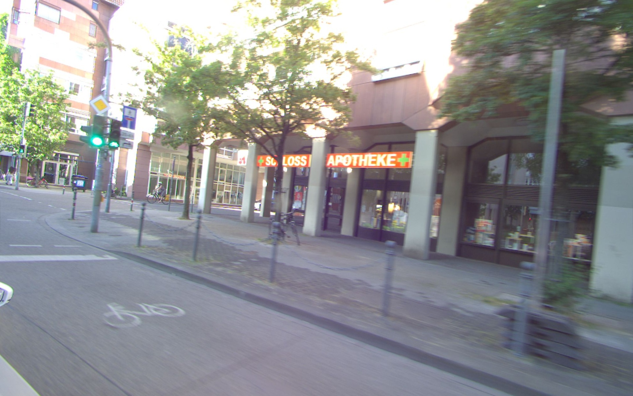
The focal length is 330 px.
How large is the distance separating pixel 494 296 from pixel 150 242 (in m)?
8.44

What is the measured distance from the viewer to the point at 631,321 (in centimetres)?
598

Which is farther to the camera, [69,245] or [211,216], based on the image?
[211,216]

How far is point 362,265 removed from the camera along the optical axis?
8.44m

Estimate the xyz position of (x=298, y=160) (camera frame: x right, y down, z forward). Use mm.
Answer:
(-884, -2062, 15120)

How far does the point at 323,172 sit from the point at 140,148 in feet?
75.0

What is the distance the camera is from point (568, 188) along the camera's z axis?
5.73 m

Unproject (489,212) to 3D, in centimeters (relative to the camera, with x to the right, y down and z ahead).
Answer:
(655, 20, 1244)

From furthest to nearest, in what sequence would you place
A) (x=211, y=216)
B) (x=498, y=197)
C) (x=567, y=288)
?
(x=211, y=216), (x=498, y=197), (x=567, y=288)

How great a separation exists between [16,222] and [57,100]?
104 ft

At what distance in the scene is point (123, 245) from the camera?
26.0 feet

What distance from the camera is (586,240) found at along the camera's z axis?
406 inches

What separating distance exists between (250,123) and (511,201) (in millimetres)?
9393

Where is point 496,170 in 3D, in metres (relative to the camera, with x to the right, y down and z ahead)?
(10.31, -2.02, 18.85)

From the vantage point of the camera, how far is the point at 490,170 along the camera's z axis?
750 inches

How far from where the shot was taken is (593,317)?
6016mm

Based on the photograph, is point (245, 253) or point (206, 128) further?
point (206, 128)

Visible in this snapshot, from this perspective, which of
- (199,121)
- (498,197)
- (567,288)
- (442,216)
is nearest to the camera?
(567,288)

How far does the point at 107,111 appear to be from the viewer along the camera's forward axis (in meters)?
9.10

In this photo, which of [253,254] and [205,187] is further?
[205,187]

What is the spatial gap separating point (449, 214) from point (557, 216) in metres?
7.11

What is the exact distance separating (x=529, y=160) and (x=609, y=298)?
934 cm

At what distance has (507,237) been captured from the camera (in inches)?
470
